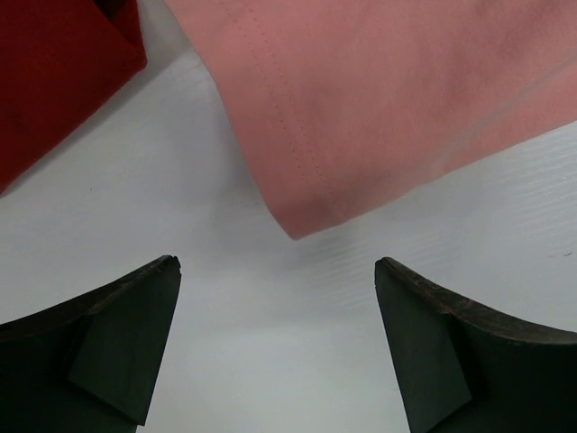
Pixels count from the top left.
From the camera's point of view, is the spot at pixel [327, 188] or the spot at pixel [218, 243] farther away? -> The farther one is the spot at pixel [218, 243].
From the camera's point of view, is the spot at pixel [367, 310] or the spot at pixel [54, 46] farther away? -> The farther one is the spot at pixel [367, 310].
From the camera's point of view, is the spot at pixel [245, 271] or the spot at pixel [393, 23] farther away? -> The farther one is the spot at pixel [245, 271].
